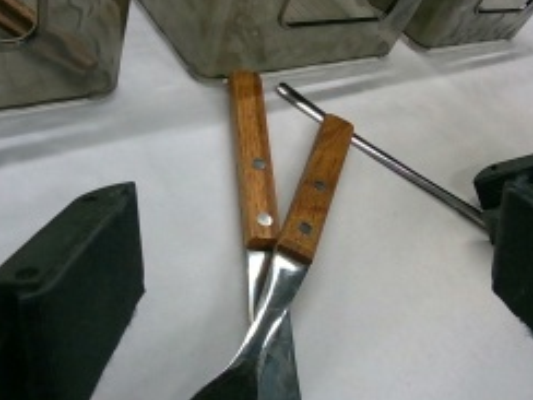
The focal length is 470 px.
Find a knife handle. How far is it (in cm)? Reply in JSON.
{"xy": [300, 239], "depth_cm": 15.9}
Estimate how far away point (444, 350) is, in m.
0.173
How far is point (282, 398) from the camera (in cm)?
13.8
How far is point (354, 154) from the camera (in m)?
0.233
